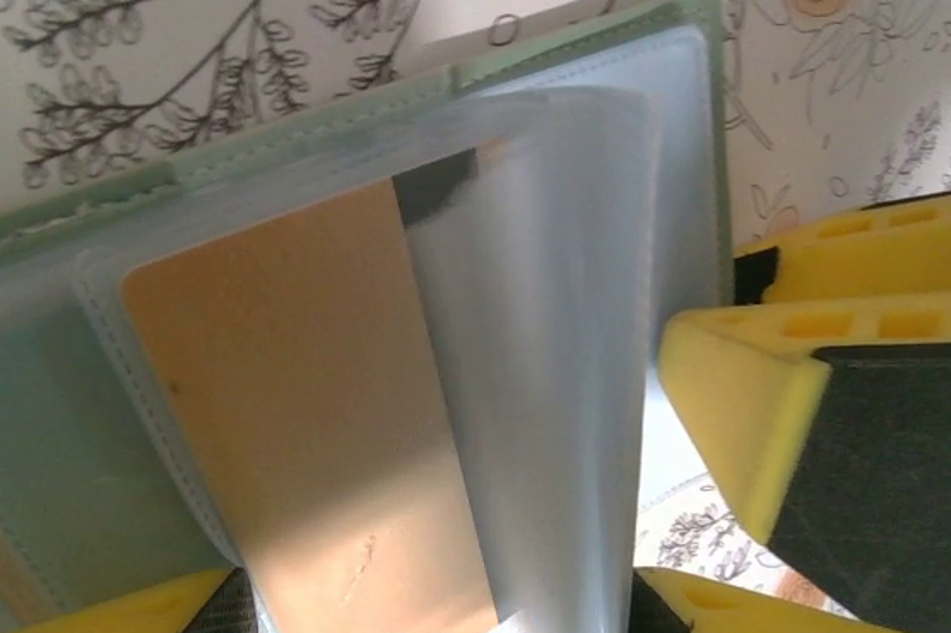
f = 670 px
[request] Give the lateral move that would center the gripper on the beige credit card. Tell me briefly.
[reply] About 0.018 m left.
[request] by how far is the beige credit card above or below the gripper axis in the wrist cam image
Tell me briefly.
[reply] About 0.018 m up.
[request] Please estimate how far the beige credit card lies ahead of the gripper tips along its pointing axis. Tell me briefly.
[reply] Around 0.016 m to go.
